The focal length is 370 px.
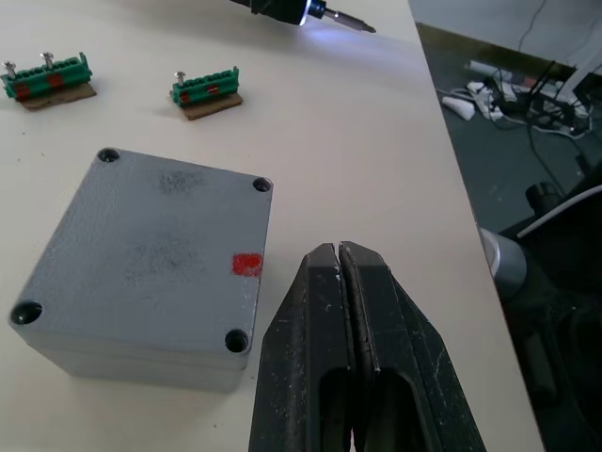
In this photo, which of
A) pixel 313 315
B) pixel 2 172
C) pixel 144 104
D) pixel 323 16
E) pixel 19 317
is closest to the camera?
pixel 313 315

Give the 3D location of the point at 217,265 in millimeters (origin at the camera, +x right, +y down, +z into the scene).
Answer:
(-28, 13, 123)

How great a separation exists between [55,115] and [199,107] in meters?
0.086

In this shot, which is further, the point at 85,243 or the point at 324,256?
the point at 85,243

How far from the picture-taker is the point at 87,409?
140mm

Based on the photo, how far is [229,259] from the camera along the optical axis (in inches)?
4.93

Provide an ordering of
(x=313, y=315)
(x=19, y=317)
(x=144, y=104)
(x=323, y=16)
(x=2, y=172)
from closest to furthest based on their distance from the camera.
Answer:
(x=313, y=315), (x=19, y=317), (x=2, y=172), (x=144, y=104), (x=323, y=16)

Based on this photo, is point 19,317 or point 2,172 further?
point 2,172

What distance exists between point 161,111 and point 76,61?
0.177ft

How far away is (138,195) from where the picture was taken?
0.432ft

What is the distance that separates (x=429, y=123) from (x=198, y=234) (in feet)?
0.810

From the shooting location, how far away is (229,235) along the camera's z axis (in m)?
0.131

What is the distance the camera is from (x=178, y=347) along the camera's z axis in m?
0.106

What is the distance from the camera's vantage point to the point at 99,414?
140 millimetres

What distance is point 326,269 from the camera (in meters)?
0.076

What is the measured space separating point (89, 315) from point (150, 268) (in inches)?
0.83

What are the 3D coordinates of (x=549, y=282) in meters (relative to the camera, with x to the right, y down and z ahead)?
(0.234, 0.053, 0.350)

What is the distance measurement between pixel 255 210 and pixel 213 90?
5.10 inches

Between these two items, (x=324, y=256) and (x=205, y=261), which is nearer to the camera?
(x=324, y=256)

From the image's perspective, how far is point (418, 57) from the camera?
36.8 cm

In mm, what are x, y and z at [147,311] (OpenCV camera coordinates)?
(-46, 25, 109)

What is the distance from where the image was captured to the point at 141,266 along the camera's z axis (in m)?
0.117

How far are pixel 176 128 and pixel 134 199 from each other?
123mm
